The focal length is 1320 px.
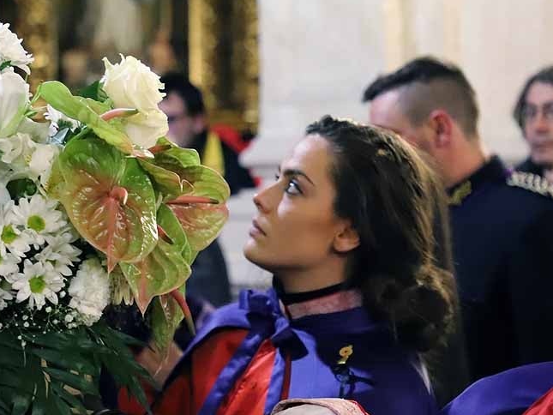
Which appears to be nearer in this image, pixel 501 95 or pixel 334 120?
pixel 334 120

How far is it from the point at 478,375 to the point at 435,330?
0.93 meters

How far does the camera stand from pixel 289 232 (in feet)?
8.65

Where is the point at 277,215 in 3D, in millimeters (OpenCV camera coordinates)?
(2, 16, 2666)

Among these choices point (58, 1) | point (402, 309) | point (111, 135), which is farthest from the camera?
point (58, 1)

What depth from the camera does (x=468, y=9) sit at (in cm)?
547

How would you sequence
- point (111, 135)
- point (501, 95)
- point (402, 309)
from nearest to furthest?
point (111, 135)
point (402, 309)
point (501, 95)

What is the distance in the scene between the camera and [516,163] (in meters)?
5.18

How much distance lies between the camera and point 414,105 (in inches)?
150

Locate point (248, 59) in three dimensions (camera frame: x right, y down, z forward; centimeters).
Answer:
(-23, -120, 1066)

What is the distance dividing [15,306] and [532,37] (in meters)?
3.91

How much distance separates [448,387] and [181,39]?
25.6ft

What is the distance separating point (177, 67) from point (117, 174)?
8.83m

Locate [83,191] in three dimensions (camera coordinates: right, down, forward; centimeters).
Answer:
(-25, -2, 171)

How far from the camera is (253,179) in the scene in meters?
6.37

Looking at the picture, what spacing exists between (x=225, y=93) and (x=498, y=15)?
552 centimetres

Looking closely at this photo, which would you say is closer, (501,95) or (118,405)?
(118,405)

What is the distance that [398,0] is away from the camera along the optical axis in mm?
5557

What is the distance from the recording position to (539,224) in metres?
3.57

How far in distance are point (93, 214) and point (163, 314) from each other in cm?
26

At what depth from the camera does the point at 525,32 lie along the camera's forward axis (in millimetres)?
5302

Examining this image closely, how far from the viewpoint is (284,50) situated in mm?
5846

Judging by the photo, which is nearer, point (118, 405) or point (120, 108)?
point (120, 108)
